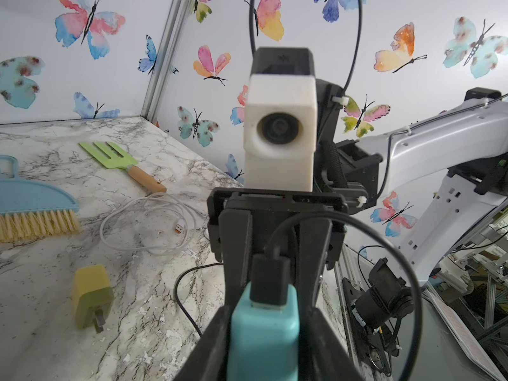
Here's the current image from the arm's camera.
Q1. Where is the yellow charger at (91, 293) left-right relative to the gripper fingers, and how far? Measure in cm. Round it.
A1. 18 cm to the left

Q2. Where is the blue brush at (16, 204) left-right relative to the gripper fingers, and how far? Measure in cm. Round it.
A2. 32 cm to the left

Q3. Ignoring left-right and up-down, how far ahead of the fingers along the tool axis is the blue brush at (16, 204)? Measure in cm. Round it.
A3. 18 cm

Q4. 15 cm forward along the gripper axis — would that still leave it short of the yellow charger at (91, 293)?
A4. no

Q5. What is the fingertip distance to the teal charger at (264, 333)? Measure in cm. Round it.
A5. 3 cm

